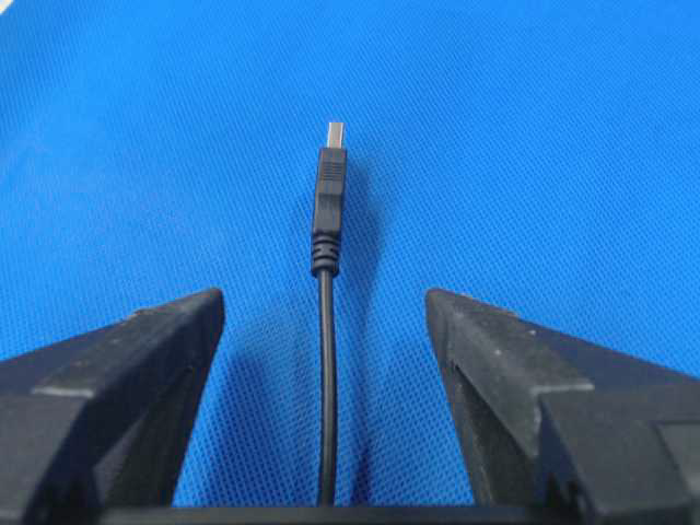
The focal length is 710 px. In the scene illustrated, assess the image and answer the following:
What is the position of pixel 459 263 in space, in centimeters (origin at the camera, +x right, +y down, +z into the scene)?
(3.0, -0.2, 18.6)

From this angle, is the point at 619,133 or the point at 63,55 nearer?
the point at 619,133

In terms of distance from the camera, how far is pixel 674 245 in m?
0.186

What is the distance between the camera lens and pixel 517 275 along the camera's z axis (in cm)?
18.3

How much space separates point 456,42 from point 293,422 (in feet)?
0.448

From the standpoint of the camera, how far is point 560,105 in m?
0.214

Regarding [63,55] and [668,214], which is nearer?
[668,214]

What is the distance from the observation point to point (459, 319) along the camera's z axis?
12.8 cm

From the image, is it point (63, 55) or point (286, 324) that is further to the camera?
point (63, 55)

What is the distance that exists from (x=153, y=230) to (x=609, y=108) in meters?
0.138

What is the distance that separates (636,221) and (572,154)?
2.7 cm

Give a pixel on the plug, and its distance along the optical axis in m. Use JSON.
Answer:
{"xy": [329, 201], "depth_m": 0.174}

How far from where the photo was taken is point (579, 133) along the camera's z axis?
208 millimetres

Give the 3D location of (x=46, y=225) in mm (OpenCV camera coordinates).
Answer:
(-83, -13, 198)

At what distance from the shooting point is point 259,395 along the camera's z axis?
0.169 meters

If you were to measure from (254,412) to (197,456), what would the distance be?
0.016 meters

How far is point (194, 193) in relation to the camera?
0.662ft

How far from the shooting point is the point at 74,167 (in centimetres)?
20.8

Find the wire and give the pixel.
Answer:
(326, 373)
